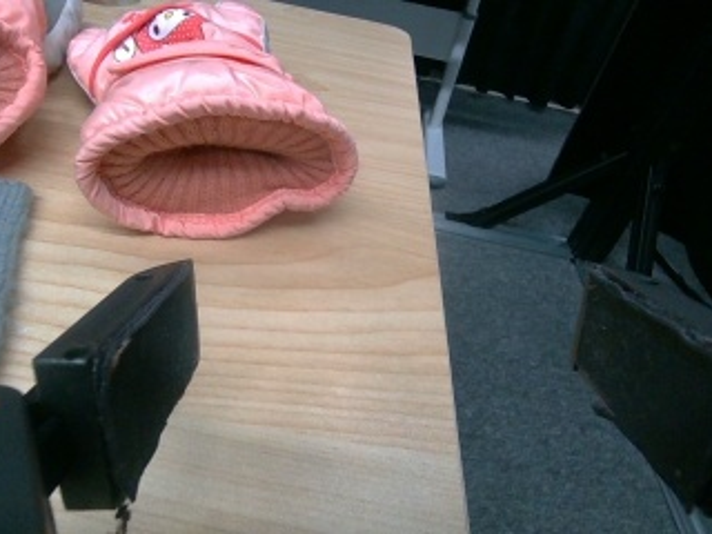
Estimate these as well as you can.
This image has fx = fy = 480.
Operator: Distance from camera to the point at (515,78) minus distance to the point at (463,439): what is it? I need it in inches. Number only.
Robot: 44.7
Operator: camera to the point at (519,167) distance pls
I need it in inches. Number only.
Robot: 64.6
Operator: The point at (537,468) is it farther from camera than the point at (348,323)?
Robot: Yes
Operator: What's the camera depth reading for the point at (239,492)? I need it in inches. Number only.
Robot: 4.5
Operator: How far off is the point at (23,172) from whoever took this picture? I need it in inches. Number only.
Robot: 7.4
Operator: In the actual world, the point at (515,78) is how far from the point at (519,167)? I need it in inches. Number only.
Robot: 21.8
